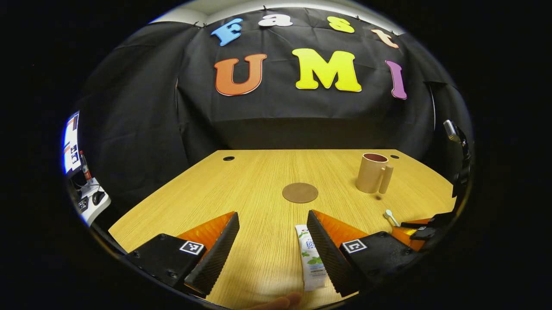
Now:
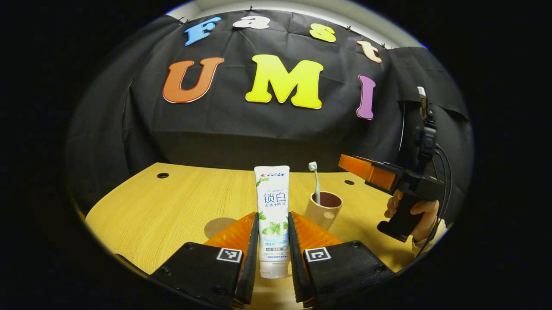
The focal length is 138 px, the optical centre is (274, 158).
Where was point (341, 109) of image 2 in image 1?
[378, 90]
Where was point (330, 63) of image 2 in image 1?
[358, 52]
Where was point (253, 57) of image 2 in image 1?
[293, 52]
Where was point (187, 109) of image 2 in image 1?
[244, 100]
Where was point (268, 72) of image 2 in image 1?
[309, 64]
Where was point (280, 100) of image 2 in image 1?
[326, 86]
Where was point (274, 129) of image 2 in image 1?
[326, 112]
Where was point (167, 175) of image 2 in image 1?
[233, 157]
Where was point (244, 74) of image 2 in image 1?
[289, 66]
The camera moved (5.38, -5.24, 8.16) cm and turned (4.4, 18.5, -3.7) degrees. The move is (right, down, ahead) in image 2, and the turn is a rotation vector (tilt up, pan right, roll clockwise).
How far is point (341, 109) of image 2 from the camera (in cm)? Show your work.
Same point in image 1: (378, 90)
Lens distortion: too large to triangulate
Estimated depth ≈ 57.0 cm
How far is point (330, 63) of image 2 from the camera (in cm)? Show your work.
Same point in image 1: (358, 52)
Lens distortion: too large to triangulate
Estimated depth ≈ 50.8 cm
